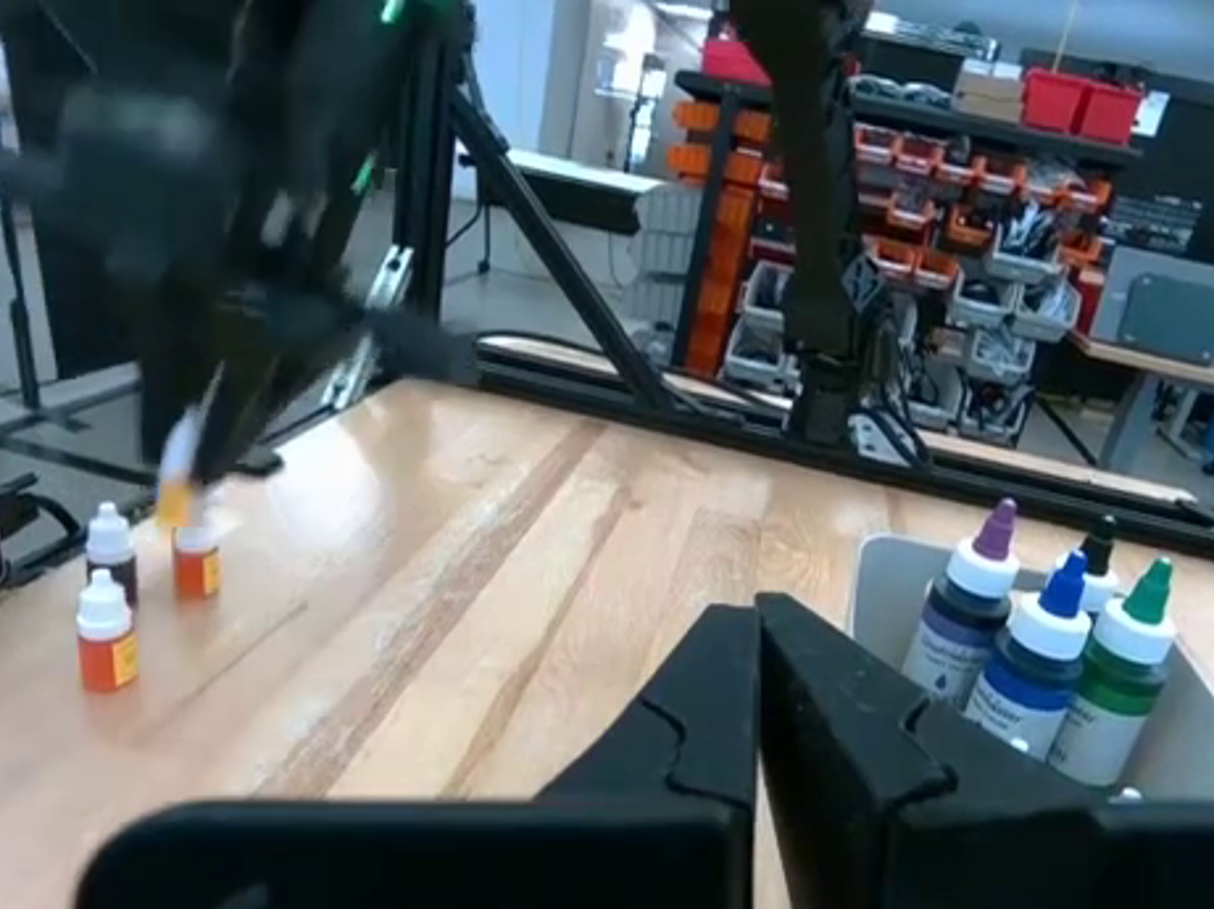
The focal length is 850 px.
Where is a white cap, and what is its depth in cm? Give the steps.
Location: (106, 617)
Opposite edges: (104, 570), (104, 638)
Apparent size = 638 - 570 = 68 px
True size ≈ 2.6 cm
Depth = focal length × true size / apparent size = 850 × 2.6 / 68 = 32.5 cm
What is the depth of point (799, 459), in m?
0.710
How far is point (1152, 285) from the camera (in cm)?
204.1
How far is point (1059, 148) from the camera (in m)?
1.993
